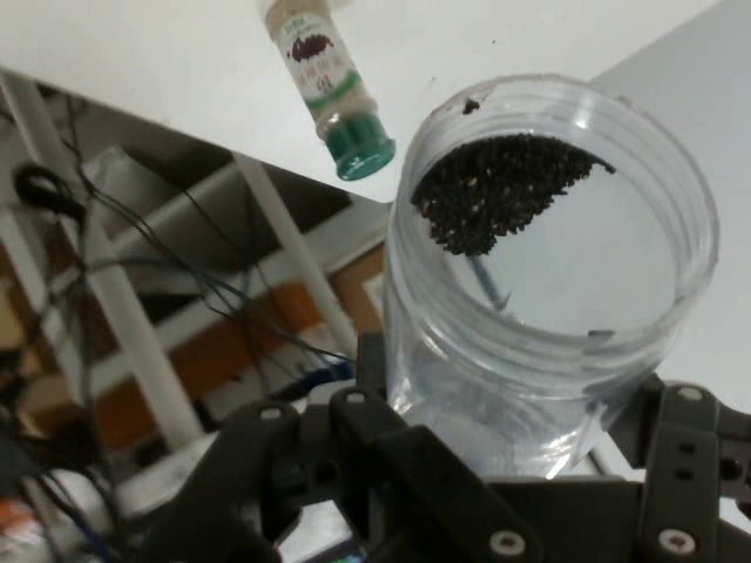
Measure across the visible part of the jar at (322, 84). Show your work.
True span ~ 3.4 cm
Edge pixels: (301, 95), (356, 69)
Span in the image = sqrt((356 - 301)**2 + (95 - 69)**2) = 61 px
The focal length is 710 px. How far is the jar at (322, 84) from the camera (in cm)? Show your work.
Distance = focal length * true span / span in the image = 710 * 3.4 / 61 = 39.6 cm
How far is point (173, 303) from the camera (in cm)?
176.4
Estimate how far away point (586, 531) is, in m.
0.11
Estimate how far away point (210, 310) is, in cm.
133.9
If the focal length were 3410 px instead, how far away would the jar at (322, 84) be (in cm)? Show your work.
Distance = focal length * true span / span in the image = 3410 * 3.4 / 61 = 190.1 cm
